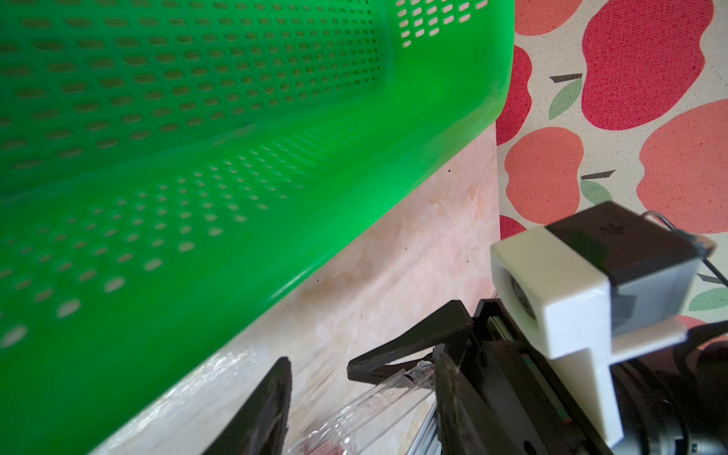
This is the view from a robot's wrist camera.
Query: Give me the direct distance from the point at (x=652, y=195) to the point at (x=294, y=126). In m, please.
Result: 0.596
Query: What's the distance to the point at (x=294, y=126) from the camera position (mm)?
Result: 161
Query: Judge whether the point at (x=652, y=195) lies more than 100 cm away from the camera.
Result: no
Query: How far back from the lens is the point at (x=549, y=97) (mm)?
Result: 471
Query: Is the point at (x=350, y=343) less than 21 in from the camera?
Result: yes
